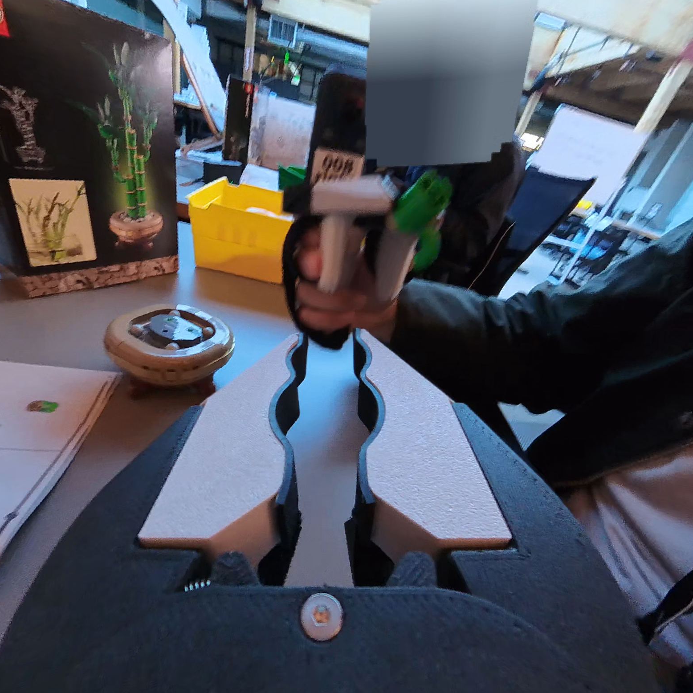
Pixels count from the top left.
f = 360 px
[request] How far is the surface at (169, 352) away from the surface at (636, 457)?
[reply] ~39.2 cm.
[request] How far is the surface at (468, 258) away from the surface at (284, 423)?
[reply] ~116.9 cm.
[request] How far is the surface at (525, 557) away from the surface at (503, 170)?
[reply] ~119.3 cm.
